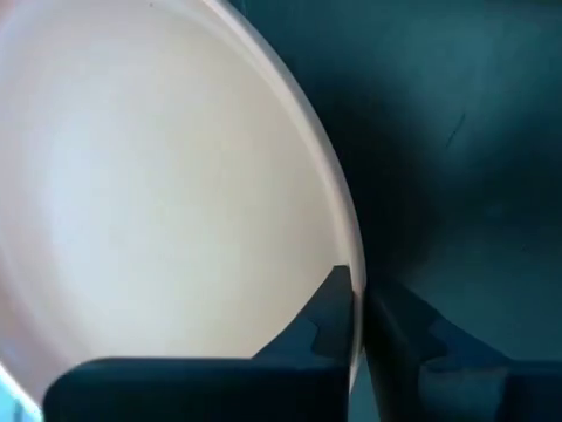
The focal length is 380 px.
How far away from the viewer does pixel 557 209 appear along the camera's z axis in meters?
0.122

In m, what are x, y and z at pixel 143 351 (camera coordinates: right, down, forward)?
(-0.057, 0.058, 0.162)

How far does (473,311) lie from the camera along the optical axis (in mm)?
144

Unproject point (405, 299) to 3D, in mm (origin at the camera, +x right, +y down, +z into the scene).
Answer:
(27, 19, 79)

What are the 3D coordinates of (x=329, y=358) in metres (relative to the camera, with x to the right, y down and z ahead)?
(0.007, 0.022, 0.057)

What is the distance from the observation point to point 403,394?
0.212 feet

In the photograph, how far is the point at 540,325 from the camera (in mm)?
133

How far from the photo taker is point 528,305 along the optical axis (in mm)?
134

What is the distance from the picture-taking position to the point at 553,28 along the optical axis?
113 millimetres

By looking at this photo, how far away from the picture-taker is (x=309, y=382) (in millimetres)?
34

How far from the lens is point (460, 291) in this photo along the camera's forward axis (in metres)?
0.145

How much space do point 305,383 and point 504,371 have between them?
20 millimetres

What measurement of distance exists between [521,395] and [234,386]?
27 millimetres

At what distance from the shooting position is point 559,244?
4.89 inches
